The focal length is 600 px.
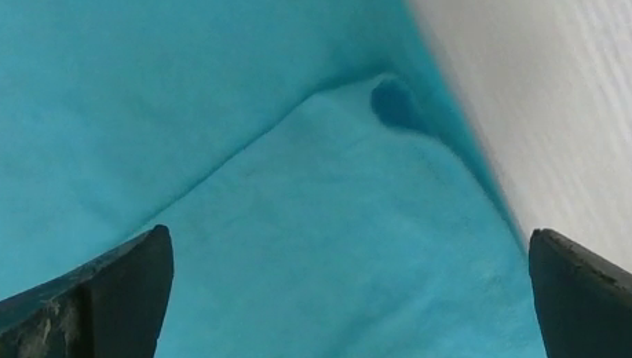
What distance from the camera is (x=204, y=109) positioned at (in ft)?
0.744

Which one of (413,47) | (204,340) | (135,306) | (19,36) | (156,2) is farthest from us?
(204,340)

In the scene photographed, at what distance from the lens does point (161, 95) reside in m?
0.230

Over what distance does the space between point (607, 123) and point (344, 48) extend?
0.300 ft

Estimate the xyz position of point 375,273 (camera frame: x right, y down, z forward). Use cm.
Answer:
(2.3, 3.6, 22.9)

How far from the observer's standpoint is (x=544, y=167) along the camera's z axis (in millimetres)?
198

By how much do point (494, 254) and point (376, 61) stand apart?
0.081m

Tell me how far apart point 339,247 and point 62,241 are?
12.3 centimetres

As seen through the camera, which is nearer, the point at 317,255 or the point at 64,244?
the point at 317,255

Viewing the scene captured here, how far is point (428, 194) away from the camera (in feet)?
0.698

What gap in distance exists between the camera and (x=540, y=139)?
19.6 cm

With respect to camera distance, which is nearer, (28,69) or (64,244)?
(28,69)

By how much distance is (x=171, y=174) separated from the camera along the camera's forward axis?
0.788ft

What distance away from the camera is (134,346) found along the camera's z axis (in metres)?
0.126

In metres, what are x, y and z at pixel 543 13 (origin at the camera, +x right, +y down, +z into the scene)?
(0.073, -0.053, 0.183)

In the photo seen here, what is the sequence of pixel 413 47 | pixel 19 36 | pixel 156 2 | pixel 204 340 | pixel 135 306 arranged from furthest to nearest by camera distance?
pixel 204 340
pixel 19 36
pixel 156 2
pixel 413 47
pixel 135 306

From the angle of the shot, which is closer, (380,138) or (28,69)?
(380,138)

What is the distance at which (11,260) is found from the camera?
10.93 inches

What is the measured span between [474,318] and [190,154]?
0.412ft

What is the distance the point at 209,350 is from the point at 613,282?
0.643 ft

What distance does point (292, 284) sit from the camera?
240 millimetres

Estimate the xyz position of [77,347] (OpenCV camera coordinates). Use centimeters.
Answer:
(-3.9, 2.8, 10.2)

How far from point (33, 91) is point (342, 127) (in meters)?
0.127
